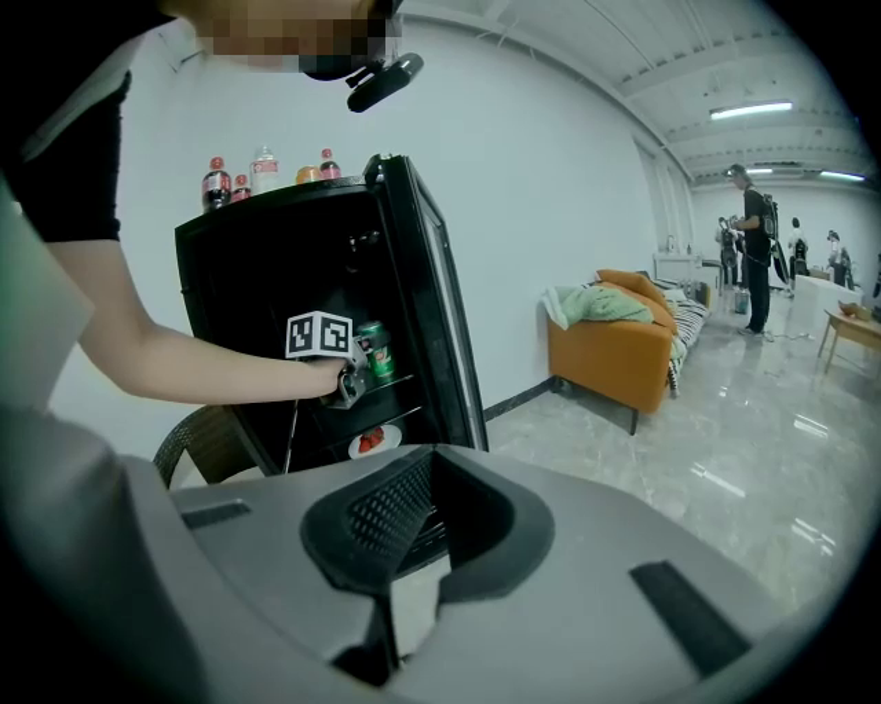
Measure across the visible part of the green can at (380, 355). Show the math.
True span ≈ 11.9 cm
Edge pixels: (367, 324), (390, 377)
Apparent span = sqrt((390 - 367)^2 + (377 - 324)^2) = 58 px
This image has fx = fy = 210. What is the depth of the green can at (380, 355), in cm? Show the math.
Distance = focal length * true span / apparent span = 210 * 11.9 / 58 = 43.1 cm
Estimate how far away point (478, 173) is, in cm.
85.6
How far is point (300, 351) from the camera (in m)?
0.264
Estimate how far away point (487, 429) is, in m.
1.098
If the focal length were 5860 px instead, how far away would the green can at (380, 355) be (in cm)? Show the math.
Distance = focal length * true span / apparent span = 5860 * 11.9 / 58 = 1202.3 cm
